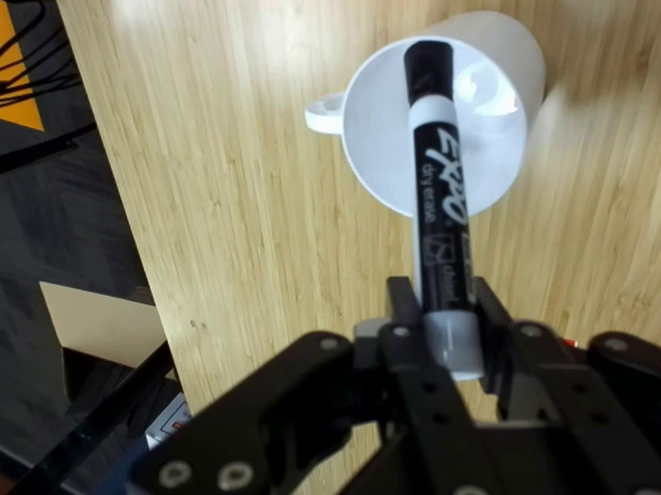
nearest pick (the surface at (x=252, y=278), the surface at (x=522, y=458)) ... surface at (x=522, y=458)
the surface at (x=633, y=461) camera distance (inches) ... 2.9
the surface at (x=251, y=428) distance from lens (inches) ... 3.6
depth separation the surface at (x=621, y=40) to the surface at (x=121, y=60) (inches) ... 5.3
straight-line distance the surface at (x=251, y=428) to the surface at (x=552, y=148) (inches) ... 8.6
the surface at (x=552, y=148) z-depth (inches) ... 9.9
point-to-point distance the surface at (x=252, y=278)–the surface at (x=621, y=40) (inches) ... 11.4
